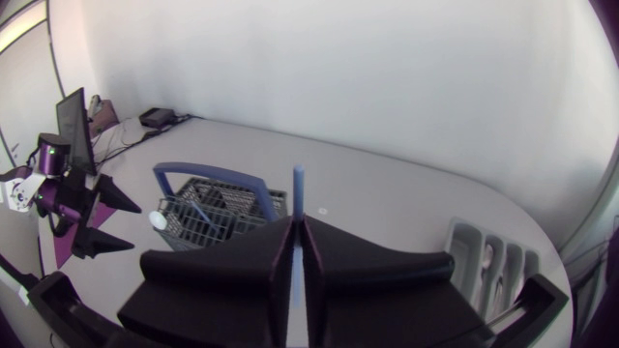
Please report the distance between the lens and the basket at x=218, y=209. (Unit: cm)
34.7
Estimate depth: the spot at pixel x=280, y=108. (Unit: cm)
73.6
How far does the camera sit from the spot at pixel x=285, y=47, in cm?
59.2
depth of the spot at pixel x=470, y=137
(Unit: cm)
48.2
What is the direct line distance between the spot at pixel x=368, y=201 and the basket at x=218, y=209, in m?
0.340
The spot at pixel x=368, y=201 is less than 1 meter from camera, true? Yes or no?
Yes.
